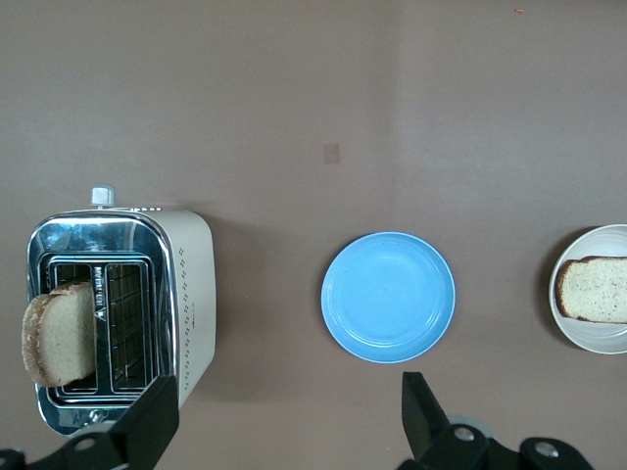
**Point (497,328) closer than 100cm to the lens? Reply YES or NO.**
YES

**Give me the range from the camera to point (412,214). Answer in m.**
0.571m

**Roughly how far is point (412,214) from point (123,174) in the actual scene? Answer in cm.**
43.5cm

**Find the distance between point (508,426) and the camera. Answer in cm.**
60.3cm

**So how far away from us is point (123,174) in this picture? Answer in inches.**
22.1in

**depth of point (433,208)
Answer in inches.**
22.5in

